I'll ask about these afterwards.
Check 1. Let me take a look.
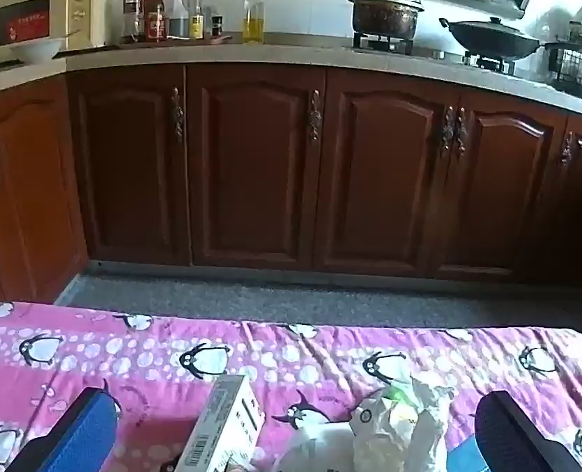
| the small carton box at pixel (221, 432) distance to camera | 28.4 cm |
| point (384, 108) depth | 120.0 cm |
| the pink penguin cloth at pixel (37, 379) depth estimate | 36.9 cm |
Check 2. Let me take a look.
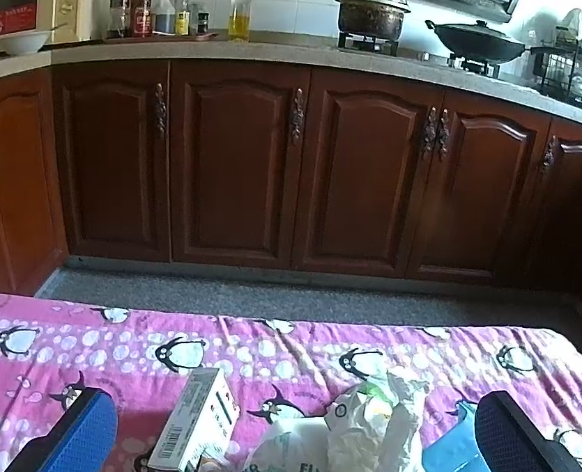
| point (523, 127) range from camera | 122.6 cm |
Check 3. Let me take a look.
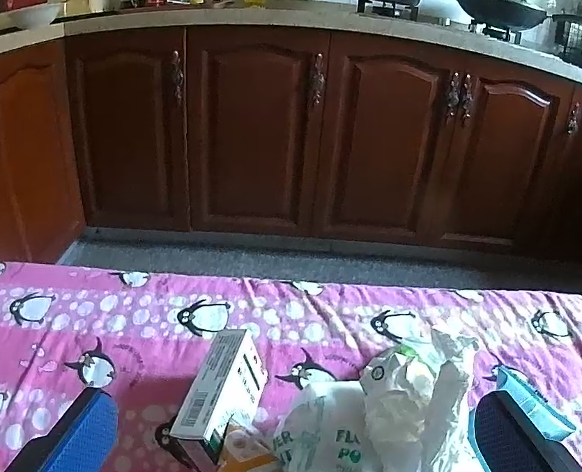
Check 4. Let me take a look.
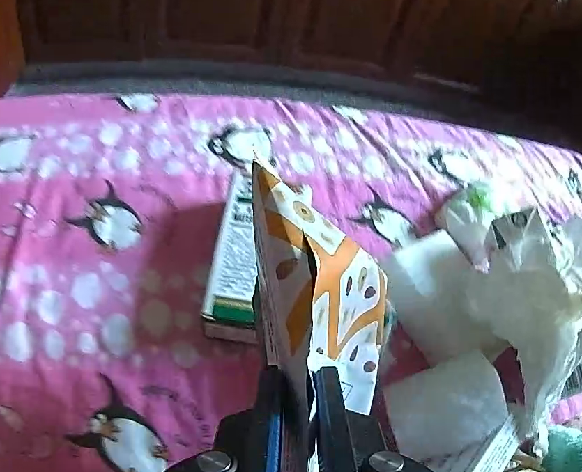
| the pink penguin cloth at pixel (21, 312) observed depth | 21.2 cm |
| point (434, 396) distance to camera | 19.2 cm |
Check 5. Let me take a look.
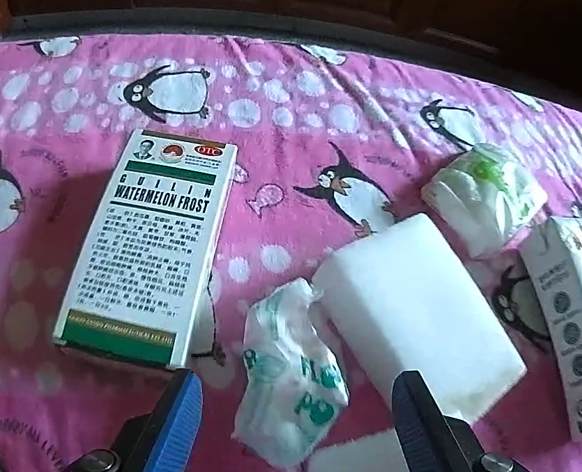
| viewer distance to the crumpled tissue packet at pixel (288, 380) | 12.8 cm |
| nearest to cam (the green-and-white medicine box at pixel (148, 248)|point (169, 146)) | the green-and-white medicine box at pixel (148, 248) |
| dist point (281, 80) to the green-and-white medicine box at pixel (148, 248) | 15.7 cm |
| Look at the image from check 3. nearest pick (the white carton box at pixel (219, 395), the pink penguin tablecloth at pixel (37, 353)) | the white carton box |
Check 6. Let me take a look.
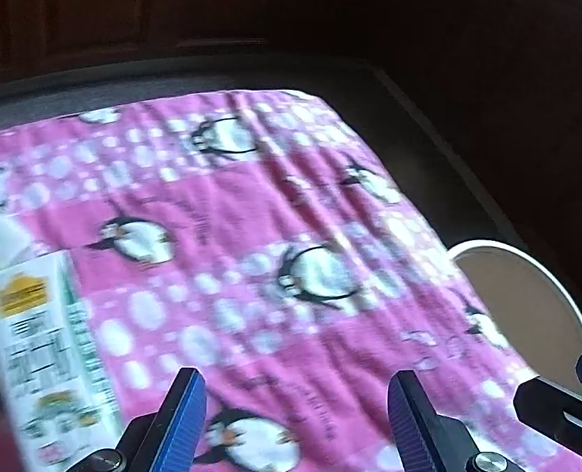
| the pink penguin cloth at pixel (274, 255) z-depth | 27.2 cm |
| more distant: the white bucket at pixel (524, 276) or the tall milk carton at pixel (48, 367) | the white bucket |
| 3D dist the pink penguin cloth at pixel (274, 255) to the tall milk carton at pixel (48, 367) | 15.4 cm |
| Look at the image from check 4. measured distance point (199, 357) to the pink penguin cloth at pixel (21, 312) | 11.0 cm |
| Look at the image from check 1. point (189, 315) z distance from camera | 128.9 cm |
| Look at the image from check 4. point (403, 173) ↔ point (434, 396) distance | 20.4 cm |
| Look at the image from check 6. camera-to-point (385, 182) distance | 34.7 cm |
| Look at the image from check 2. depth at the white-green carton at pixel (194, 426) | 27.9 cm |
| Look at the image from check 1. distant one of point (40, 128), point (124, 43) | point (124, 43) |
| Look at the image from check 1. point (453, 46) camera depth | 158.6 cm |
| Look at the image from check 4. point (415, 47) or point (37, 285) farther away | point (415, 47) |
